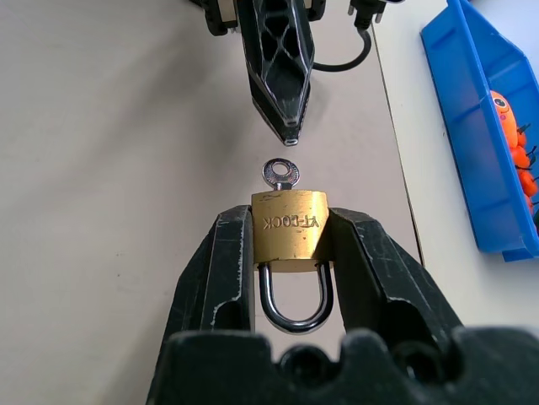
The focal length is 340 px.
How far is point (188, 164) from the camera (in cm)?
20.1
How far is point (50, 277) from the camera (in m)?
0.14
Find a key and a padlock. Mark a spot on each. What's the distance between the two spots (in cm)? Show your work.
Key: pixel (281, 175), depth ≈ 11.6 cm
Padlock: pixel (289, 230), depth ≈ 9.5 cm
Gap across the image ≈ 1.7 cm
Depth gap = 11.6 − 9.5 = 2.1 cm
Total distance = √(gap across the image² + depth gap²) = √(1.7² + 2.1²) = 2.7 cm
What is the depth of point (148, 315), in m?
0.16
